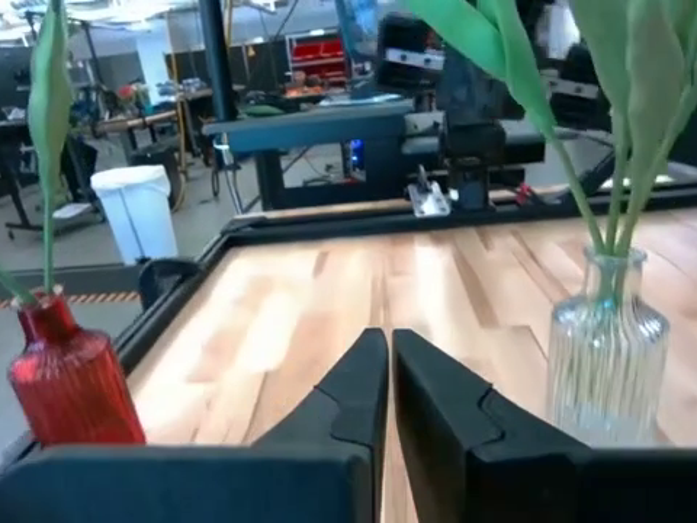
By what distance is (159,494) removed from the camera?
35 mm

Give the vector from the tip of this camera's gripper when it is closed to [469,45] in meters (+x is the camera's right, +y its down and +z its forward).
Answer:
(0.048, -0.123, 0.114)

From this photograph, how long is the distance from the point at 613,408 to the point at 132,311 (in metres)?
2.45

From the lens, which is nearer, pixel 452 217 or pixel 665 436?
pixel 665 436

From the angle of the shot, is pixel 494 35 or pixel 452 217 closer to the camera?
pixel 494 35

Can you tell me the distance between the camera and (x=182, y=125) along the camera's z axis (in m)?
4.71

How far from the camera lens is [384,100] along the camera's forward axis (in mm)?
1018

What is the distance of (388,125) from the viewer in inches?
38.19

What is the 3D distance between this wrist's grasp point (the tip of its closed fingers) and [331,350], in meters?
0.32

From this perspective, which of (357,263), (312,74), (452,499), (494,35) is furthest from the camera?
(312,74)

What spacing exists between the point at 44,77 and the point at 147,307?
1.200ft

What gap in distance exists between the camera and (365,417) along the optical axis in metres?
0.07

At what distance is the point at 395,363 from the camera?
0.09 meters

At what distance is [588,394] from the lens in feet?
0.87

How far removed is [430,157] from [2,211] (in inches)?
196.19

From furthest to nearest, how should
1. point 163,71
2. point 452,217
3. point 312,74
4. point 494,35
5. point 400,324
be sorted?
point 312,74 > point 163,71 > point 452,217 > point 400,324 > point 494,35

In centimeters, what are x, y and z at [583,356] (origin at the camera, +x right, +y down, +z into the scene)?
(13.1, 5.3, 26.1)

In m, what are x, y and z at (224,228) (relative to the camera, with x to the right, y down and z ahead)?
(-0.190, -0.050, 0.719)

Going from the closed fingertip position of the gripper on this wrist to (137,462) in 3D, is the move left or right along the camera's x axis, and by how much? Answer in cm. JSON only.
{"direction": "left", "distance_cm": 2.5}

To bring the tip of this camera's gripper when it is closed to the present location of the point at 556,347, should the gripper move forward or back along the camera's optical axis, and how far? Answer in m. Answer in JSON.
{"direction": "forward", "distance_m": 0.167}

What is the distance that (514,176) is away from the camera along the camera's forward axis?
1010mm

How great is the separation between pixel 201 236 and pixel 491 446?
3.45 meters

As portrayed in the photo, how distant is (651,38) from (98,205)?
14.613 feet

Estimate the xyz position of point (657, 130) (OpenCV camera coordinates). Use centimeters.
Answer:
(11.7, -5.0, 17.7)

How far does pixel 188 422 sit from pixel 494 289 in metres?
0.32

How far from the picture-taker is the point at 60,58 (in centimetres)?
23.6

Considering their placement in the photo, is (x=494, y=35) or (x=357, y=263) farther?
(x=357, y=263)
